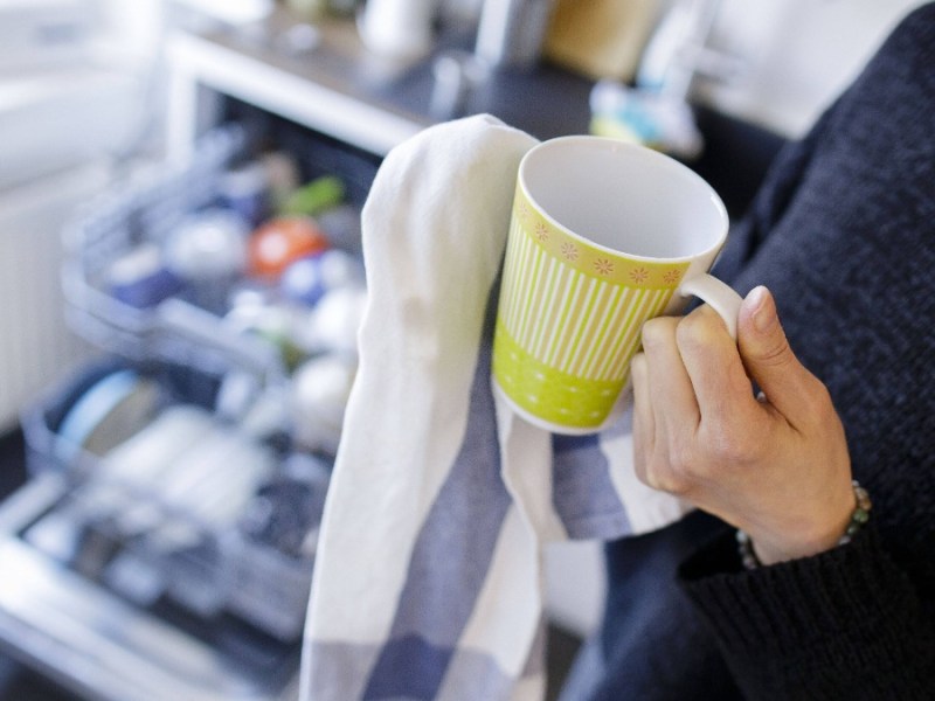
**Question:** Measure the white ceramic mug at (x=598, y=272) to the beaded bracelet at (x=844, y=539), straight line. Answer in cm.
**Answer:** 17.2 centimeters

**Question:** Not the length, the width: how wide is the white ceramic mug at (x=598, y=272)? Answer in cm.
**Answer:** 9.7 centimeters

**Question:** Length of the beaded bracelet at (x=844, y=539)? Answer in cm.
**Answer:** 6.0 centimeters

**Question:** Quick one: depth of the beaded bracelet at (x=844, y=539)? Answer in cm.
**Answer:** 55.2 centimeters

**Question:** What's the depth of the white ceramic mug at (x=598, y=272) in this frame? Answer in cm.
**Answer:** 48.0 centimeters

